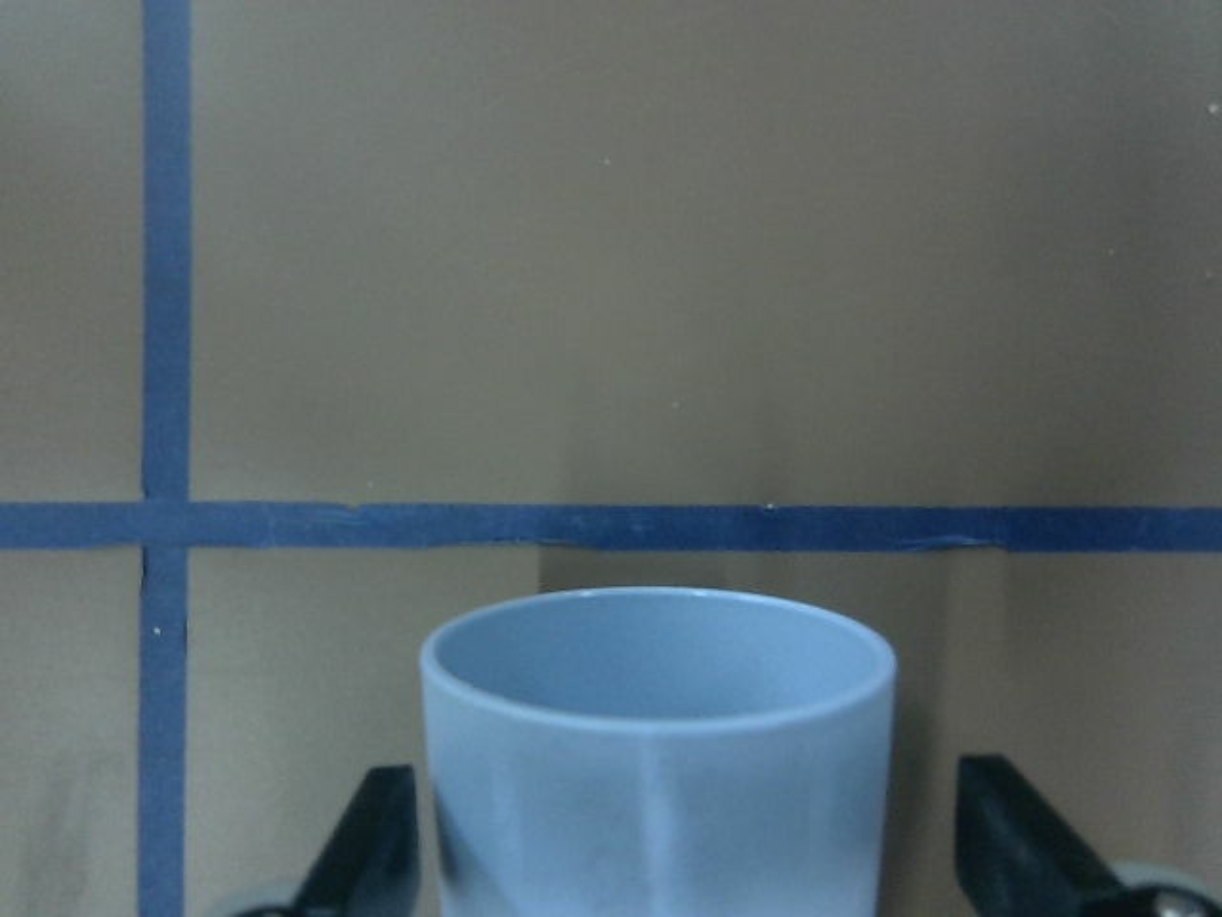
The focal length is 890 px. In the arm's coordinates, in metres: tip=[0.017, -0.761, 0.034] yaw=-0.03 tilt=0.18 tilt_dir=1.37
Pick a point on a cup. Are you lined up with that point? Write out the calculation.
Cup: at (652, 749)
Spot straight below the gripper: (681, 780)
Offset right in the image ≈ -0.006 m
Offset up in the image ≈ 0.015 m
Image right, in the arm's axes = (cos(yaw), sin(yaw)) = (cos(-0.03), sin(-0.03)) = (1.000, -0.030)
Image up, in the arm's axes = (-sin(yaw), cos(yaw)) = (0.030, 1.000)
Move = offset right × image right + offset up × image up = -0.006 × (1.000, -0.030) + 0.015 × (0.030, 1.000) = (-0.006, 0.015) m
Goal = tip + move = (0.017, -0.761) + (-0.006, 0.015) = (0.011, -0.746) m
Length of the move = √((-0.006)² + 0.015²) = 0.016 m
Lined up (within 0.02 m)? 0.016 < 0.02, so yes
